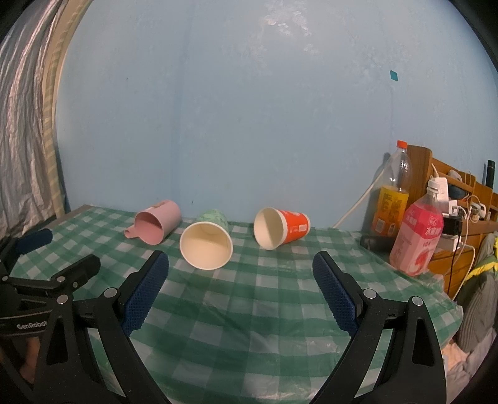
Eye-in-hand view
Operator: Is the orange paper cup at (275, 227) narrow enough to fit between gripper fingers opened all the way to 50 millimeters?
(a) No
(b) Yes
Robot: a
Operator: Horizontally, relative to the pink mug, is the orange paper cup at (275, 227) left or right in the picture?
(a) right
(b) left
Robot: a
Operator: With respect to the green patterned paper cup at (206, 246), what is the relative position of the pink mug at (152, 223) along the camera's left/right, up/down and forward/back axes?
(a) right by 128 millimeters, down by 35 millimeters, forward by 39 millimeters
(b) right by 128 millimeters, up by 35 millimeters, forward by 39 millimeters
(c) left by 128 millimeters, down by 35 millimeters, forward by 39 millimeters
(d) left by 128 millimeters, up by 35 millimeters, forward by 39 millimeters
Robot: d
